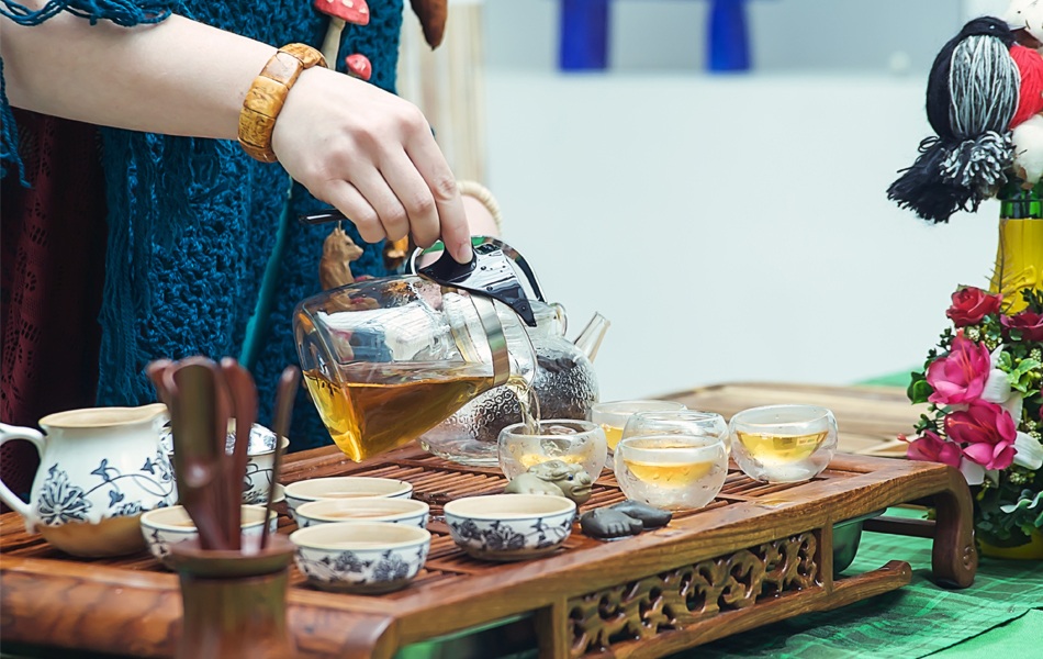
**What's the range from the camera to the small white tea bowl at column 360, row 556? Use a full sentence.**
The distance between the lens and the small white tea bowl at column 360, row 556 is 97.5 cm.

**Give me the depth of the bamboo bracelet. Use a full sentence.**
Along the camera's viewing axis, the bamboo bracelet is 114.2 cm out.

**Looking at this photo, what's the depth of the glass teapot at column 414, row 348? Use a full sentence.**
Along the camera's viewing axis, the glass teapot at column 414, row 348 is 116.9 cm out.

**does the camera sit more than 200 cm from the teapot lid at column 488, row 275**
Nope.

